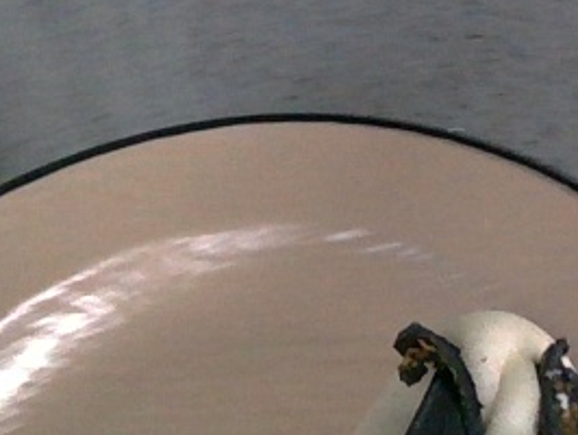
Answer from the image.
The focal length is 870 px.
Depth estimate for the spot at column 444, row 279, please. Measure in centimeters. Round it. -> Roughly 22 cm.
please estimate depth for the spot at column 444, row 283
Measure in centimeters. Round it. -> Roughly 22 cm.
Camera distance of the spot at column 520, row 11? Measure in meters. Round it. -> Roughly 0.34 m.
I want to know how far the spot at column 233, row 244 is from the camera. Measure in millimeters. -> Roughly 236 mm.
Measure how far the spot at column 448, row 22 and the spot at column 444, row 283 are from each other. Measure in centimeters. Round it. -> Roughly 16 cm.
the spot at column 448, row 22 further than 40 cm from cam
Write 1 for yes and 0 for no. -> 0
